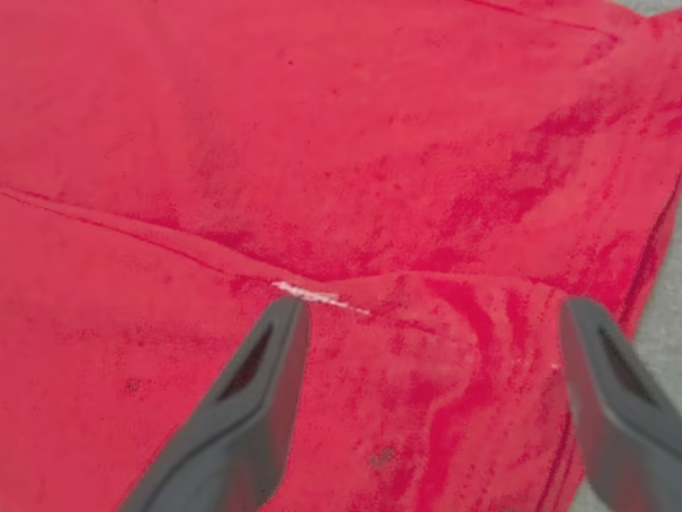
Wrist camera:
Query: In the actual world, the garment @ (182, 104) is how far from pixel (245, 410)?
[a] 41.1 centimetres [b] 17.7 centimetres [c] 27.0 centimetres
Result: [b] 17.7 centimetres
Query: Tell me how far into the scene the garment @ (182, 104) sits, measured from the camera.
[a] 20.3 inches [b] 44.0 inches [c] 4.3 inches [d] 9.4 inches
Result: [d] 9.4 inches
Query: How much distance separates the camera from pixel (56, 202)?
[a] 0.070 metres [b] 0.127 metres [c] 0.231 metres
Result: [c] 0.231 metres
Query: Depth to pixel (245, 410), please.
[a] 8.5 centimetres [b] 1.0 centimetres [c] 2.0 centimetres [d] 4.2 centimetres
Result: [a] 8.5 centimetres
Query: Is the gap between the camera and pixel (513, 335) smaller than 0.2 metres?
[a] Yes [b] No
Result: [a] Yes
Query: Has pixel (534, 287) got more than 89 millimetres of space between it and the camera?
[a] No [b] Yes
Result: [b] Yes
